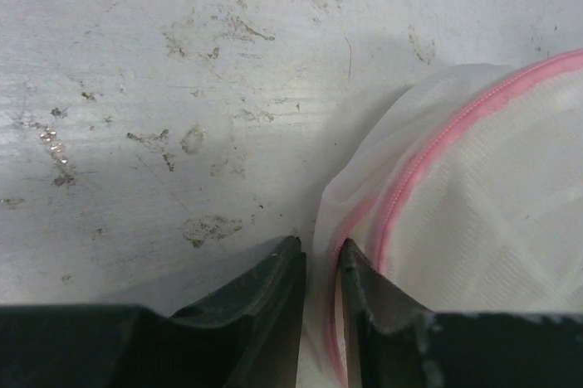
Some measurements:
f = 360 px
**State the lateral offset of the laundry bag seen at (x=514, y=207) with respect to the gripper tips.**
Right: 3.2 inches.

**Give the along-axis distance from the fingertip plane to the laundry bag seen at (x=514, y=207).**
0.5 inches.

